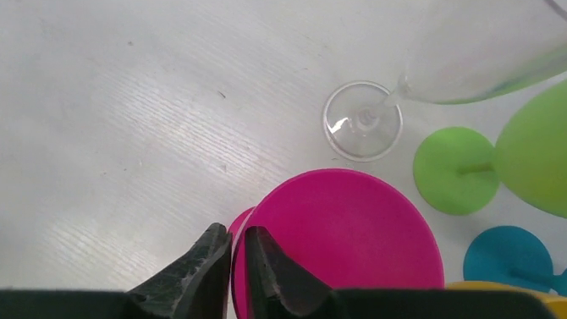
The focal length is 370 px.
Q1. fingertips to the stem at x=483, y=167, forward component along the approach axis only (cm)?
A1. 12.5 cm

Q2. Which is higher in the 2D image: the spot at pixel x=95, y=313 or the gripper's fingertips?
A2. the gripper's fingertips

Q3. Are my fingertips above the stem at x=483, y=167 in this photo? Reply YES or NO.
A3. NO

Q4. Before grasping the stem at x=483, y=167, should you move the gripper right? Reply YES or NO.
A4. YES

